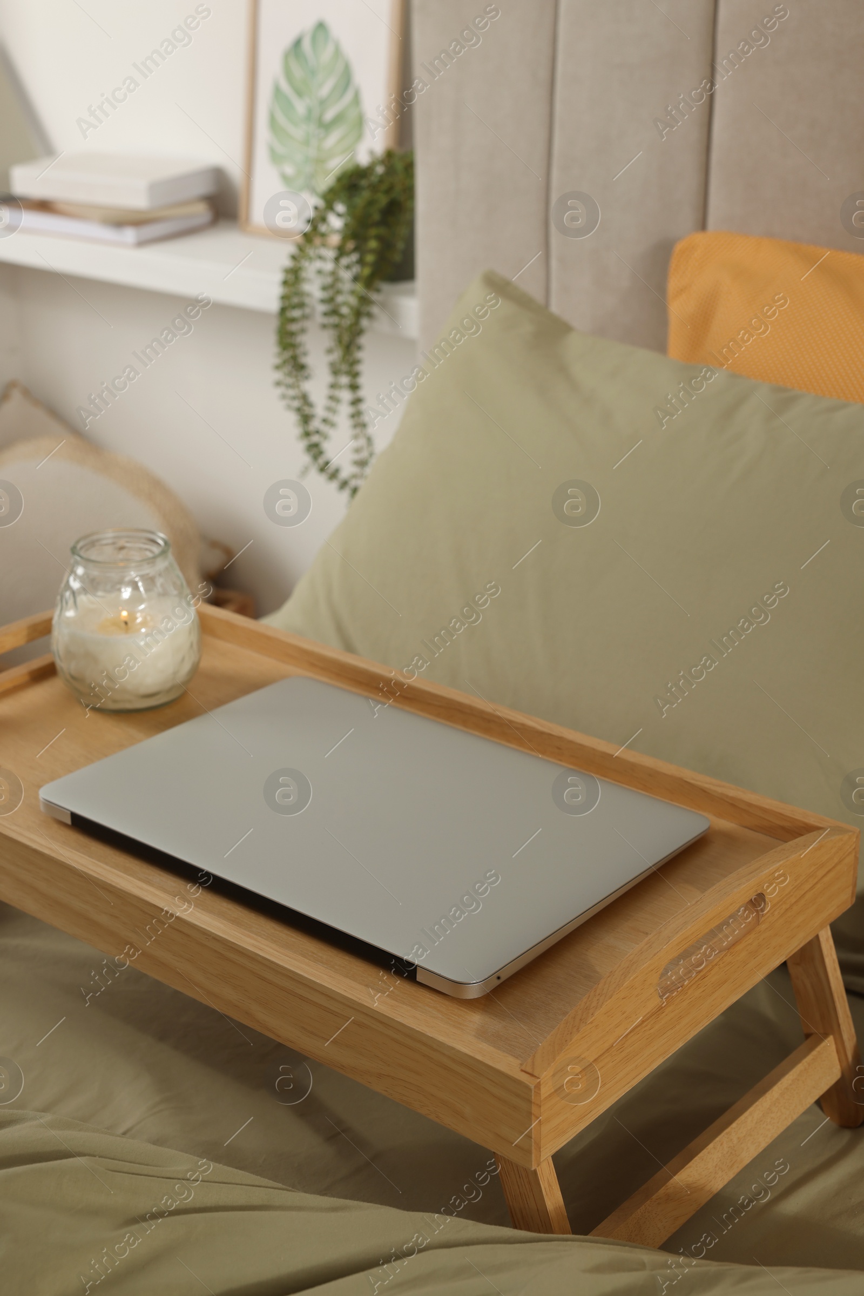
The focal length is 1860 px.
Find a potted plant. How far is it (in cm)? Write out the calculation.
Position in the image: (343, 302)
Opposite edges: (312, 465), (375, 157)
Span in the image = sqrt((375 - 312)**2 + (465 - 157)**2) = 314 px
True span ~ 25.9 cm
Distance from the camera = focal length * true span / span in the image = 1860 * 25.9 / 314 = 153.4 cm
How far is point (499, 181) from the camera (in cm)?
139.7
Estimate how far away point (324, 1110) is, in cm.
97.2
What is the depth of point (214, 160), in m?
1.730
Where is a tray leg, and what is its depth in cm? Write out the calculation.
Position in the image: (533, 1196)
Opposite edges: (501, 1156), (557, 1231)
Span in the image = sqrt((557 - 501)**2 + (1231 - 1156)**2) = 94 px
True span ~ 4.4 cm
Distance from the camera = focal length * true span / span in the image = 1860 * 4.4 / 94 = 87.1 cm
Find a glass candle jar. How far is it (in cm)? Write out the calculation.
Position in the image: (125, 622)
Opposite edges: (121, 530), (130, 710)
Span in the image = sqrt((130 - 121)**2 + (710 - 530)**2) = 180 px
True span ~ 10.6 cm
Distance from the camera = focal length * true span / span in the image = 1860 * 10.6 / 180 = 109.5 cm
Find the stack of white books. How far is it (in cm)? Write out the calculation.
Position in the image: (113, 197)
Opposite edges: (12, 192), (211, 202)
Span in the image = sqrt((211 - 12)**2 + (202 - 192)**2) = 199 px
True span ~ 18.0 cm
Distance from the camera = focal length * true span / span in the image = 1860 * 18.0 / 199 = 168.2 cm
